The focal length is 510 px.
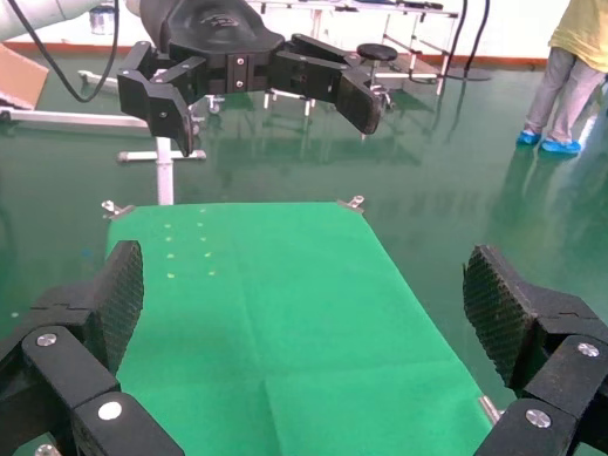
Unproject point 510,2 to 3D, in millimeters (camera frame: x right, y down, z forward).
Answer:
(2057, -2254, 5219)

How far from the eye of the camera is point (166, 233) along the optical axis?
3.865 ft

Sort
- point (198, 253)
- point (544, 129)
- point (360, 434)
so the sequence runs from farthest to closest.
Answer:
point (544, 129)
point (198, 253)
point (360, 434)

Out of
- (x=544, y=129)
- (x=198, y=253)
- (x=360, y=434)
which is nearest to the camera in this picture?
(x=360, y=434)

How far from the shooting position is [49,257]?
85.10 inches

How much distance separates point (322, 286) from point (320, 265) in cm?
7.3

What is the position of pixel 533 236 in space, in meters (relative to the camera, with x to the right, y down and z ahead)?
(1.245, 0.045, 2.848)

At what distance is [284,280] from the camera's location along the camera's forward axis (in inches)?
41.13

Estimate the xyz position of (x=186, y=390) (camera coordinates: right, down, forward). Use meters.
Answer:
(-0.186, 0.257, 0.796)

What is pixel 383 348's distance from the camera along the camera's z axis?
0.891 metres

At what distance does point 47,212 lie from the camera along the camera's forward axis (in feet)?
8.109

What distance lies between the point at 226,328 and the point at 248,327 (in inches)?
1.59

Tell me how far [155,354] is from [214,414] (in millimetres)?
167

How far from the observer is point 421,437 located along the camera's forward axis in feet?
2.418

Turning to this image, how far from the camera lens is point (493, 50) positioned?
5.464 meters

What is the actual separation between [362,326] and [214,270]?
1.093 ft

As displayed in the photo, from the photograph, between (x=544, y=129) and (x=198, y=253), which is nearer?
(x=198, y=253)

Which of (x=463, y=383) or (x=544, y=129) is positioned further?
(x=544, y=129)

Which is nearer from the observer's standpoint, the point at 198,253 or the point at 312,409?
the point at 312,409

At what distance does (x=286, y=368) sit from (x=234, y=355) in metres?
0.093

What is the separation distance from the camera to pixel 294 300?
0.993 m

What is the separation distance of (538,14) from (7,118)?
5052 millimetres

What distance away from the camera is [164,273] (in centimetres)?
105.1
